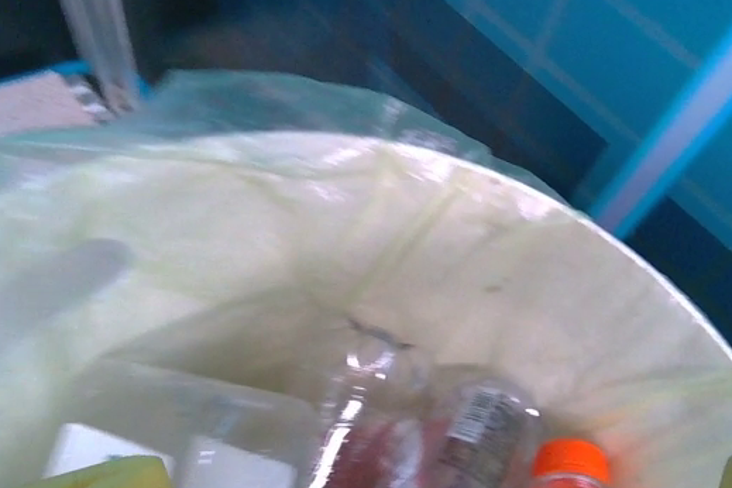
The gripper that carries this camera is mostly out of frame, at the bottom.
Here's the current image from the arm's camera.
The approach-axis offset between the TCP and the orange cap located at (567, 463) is 3.8in.
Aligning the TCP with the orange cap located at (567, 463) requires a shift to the right.
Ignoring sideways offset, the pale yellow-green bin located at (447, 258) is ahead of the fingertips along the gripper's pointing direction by 4.9in.
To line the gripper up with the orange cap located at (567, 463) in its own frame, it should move 2.0in right and 3.6in down.
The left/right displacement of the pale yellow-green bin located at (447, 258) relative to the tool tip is 0.1in right.
